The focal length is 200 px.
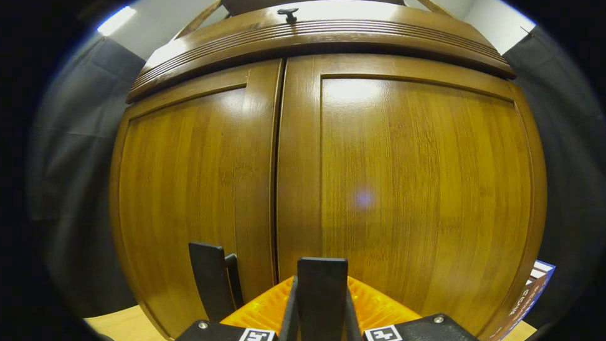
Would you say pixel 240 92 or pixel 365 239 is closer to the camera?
pixel 365 239

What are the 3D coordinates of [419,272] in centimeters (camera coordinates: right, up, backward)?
(8.9, -8.7, -11.5)

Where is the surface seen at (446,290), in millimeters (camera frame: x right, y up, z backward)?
(121, -111, -105)

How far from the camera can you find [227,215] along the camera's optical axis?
0.150 m

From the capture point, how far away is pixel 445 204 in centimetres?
12.0

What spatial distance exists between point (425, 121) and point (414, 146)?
28 millimetres

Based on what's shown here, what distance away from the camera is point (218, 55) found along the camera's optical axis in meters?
0.173

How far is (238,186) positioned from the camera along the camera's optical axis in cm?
15.1

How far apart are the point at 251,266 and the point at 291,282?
3.8 centimetres

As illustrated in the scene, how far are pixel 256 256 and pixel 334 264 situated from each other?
6.5 cm

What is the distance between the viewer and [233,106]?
0.164m

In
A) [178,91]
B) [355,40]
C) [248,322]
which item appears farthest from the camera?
[178,91]

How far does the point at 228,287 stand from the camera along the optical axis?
109mm

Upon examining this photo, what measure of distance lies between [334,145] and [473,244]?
14.9cm

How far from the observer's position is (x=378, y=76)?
0.143m

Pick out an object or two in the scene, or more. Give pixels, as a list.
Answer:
- printed box (525, 299)

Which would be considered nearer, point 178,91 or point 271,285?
point 271,285

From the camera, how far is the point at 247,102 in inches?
6.32
